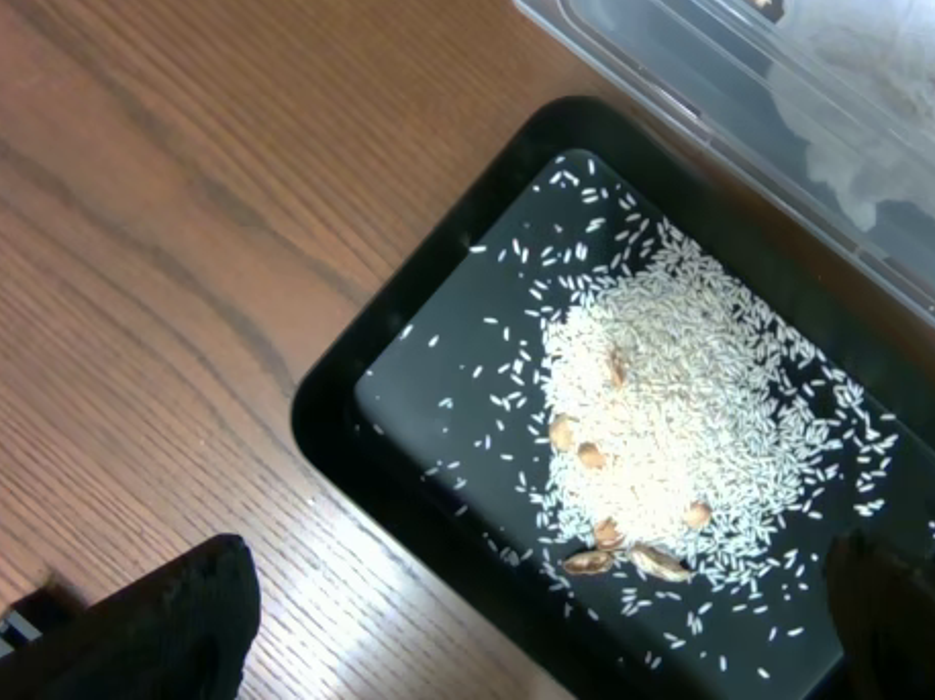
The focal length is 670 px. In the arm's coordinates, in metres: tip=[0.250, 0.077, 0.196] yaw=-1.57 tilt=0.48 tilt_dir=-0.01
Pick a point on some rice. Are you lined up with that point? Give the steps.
Rice: pixel (648, 501)
Where the gripper would land: (532, 419)
Error right in the image ≈ 0.053 m
Error up in the image ≈ -0.036 m
Image right, in the arm's axes = (cos(yaw), sin(yaw)) = (cos(-1.57), sin(-1.57)) = (0.001, -1.000)
Image up, in the arm's axes = (-sin(yaw), cos(yaw)) = (1.000, 0.001)
Move = error right × image right + error up × image up = 0.053 × (0.001, -1.000) + (-0.036) × (1.000, 0.001) = (-0.036, -0.053) m
Target = tip + move = (0.250, 0.077) + (-0.036, -0.053) = (0.214, 0.024) m
Distance to move = √((-0.036)² + (-0.053)²) = 0.064 m
Lined up (within 0.02 m)? 0.064 ≥ 0.02, so no
